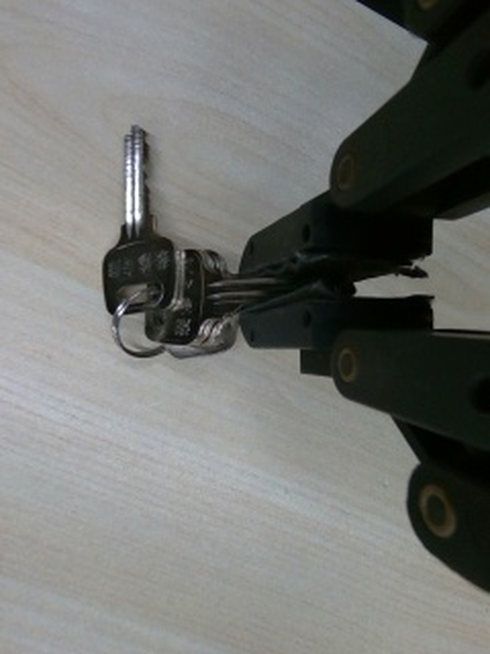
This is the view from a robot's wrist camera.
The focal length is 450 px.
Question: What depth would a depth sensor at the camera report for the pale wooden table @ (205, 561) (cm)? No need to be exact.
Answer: 13 centimeters

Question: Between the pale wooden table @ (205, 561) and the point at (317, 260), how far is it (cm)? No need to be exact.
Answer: 10 centimeters

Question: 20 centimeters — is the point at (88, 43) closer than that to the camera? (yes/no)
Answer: yes

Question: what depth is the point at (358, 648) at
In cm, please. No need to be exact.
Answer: 13 centimeters

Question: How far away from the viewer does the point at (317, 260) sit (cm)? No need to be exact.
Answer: 8 centimeters

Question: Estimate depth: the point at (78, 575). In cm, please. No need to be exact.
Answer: 12 centimeters

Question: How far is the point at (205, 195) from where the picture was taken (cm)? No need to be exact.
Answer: 13 centimeters

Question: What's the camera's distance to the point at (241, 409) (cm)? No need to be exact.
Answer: 13 centimeters

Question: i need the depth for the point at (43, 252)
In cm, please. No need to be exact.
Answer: 12 centimeters

